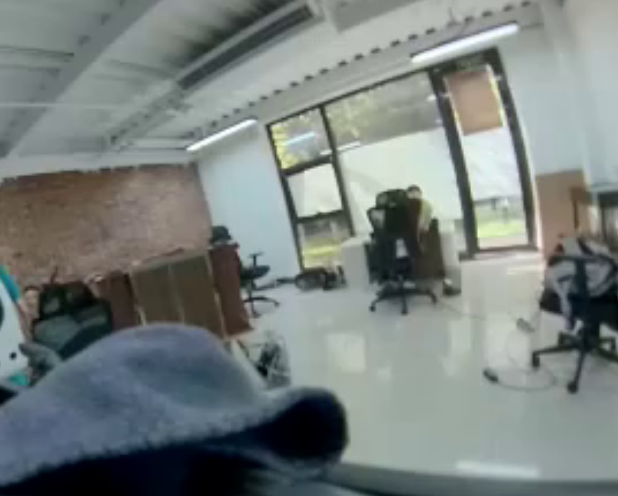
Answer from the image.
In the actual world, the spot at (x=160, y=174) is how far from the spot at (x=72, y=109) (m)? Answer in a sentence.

Measured point to point, the spot at (x=160, y=174) and the spot at (x=72, y=109) are 2.03 meters apart.

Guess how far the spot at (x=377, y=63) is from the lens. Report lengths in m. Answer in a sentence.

The distance from the camera to the spot at (x=377, y=63) is 4.53 meters.

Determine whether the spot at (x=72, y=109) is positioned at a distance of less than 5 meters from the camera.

Yes.

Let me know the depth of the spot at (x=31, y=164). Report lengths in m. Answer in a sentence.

Relative to the camera, the spot at (x=31, y=164) sits at a depth of 3.06 meters.

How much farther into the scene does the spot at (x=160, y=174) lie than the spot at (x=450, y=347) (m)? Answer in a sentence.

Subtracting the depth of the spot at (x=450, y=347) from that of the spot at (x=160, y=174) gives 2.24 meters.

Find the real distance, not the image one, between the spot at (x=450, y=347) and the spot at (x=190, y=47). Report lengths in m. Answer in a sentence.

A string stretched from the spot at (x=450, y=347) to the spot at (x=190, y=47) would measure 3.20 meters.

